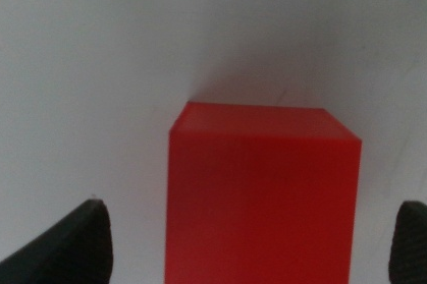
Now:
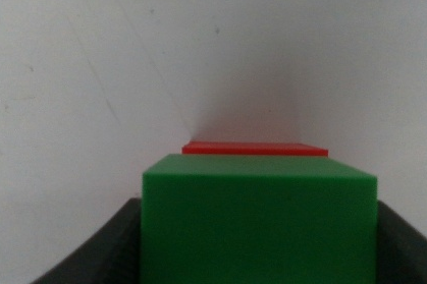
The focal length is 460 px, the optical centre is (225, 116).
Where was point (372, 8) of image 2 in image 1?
out of view
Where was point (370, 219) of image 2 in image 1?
on the gripper
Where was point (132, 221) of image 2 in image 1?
on the gripper
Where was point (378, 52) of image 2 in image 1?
out of view
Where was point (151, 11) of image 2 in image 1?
out of view
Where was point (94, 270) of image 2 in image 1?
on the gripper
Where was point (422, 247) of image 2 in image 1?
on the gripper
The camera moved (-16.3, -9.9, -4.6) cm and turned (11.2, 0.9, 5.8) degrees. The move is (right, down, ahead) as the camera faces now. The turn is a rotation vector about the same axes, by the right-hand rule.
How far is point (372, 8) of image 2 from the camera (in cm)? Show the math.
Same point in image 1: out of view, so can't triangulate
Depth ≈ 19.9 cm
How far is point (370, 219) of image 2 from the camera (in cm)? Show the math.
Same point in image 1: it moves with the camera, so can't triangulate
Depth ≈ 10.3 cm
